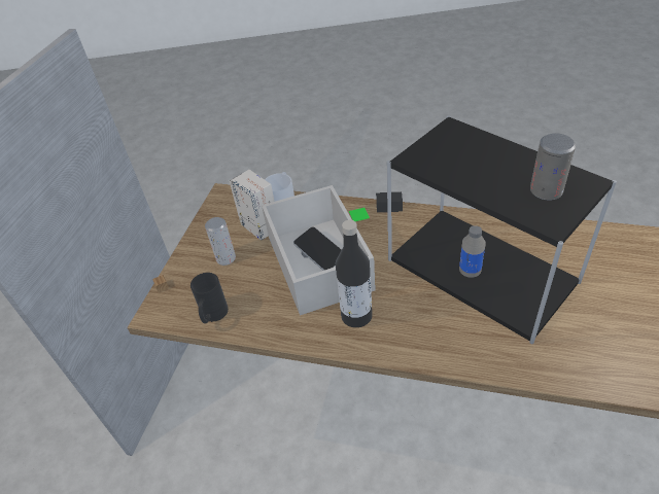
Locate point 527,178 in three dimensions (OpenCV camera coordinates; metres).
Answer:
(0.422, -0.145, 1.181)

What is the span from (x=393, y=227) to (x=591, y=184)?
56.3 cm

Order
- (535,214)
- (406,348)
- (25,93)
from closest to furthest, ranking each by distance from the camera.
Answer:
(535,214) → (406,348) → (25,93)

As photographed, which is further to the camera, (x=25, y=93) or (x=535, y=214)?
(x=25, y=93)

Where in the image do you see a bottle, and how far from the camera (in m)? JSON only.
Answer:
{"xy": [472, 252], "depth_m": 1.340}

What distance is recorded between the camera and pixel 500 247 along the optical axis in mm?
1465

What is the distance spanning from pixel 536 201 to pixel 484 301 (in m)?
0.315

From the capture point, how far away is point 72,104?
5.061ft

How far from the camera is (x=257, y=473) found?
1.952m

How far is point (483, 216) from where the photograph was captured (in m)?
1.576

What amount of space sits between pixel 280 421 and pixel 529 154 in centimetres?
135.2

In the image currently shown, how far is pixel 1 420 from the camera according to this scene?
219.5cm

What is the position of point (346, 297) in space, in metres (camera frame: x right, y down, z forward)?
(0.039, 0.115, 1.271)

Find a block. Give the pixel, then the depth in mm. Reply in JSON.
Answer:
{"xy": [395, 202], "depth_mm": 1595}

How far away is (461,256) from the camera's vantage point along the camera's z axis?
1.380 meters

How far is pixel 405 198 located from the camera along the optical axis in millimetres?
2911

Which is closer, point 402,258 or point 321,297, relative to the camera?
point 321,297

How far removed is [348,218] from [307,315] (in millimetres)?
268

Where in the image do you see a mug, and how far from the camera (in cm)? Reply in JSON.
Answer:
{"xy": [211, 300], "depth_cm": 133.9}

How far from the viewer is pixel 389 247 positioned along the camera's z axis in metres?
1.449
